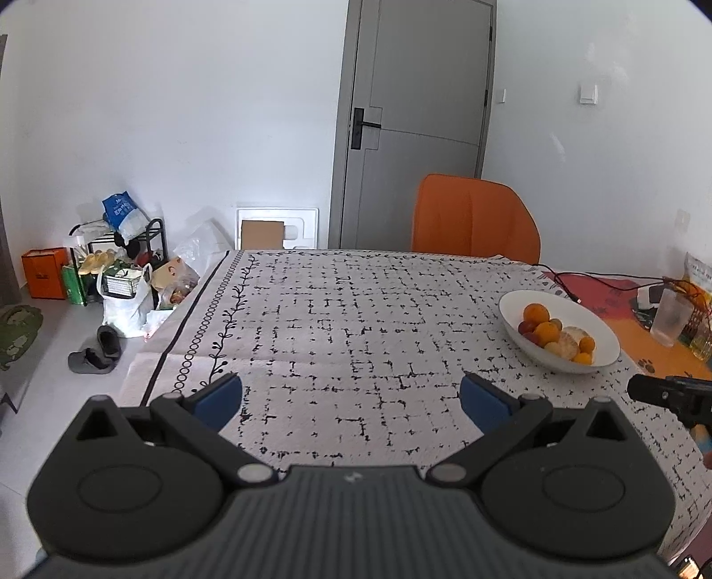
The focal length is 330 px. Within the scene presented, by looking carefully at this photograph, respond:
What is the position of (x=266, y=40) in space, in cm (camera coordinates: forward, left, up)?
(133.4, 47.0, 137.6)

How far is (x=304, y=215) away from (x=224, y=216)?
1.554 ft

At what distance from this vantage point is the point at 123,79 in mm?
1252

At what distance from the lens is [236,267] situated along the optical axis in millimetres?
568

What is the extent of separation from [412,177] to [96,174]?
1962 mm

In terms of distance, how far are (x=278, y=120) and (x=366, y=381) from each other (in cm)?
165.9

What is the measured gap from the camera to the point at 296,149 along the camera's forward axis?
1.662m

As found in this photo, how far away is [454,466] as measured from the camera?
6.1 cm

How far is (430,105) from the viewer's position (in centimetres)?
161.5

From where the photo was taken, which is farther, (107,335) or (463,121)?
(463,121)

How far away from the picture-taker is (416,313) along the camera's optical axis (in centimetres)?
47.3

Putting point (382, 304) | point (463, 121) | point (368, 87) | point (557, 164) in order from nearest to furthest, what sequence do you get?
point (382, 304) → point (557, 164) → point (368, 87) → point (463, 121)

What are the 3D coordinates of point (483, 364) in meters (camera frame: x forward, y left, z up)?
(0.383, -0.159, -0.083)

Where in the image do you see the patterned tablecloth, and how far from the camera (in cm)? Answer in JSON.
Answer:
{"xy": [356, 321], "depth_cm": 43.9}

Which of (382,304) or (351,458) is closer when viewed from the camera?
(351,458)

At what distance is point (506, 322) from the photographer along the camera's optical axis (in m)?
0.407

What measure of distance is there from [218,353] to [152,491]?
0.331 m

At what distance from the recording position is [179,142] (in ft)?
5.008
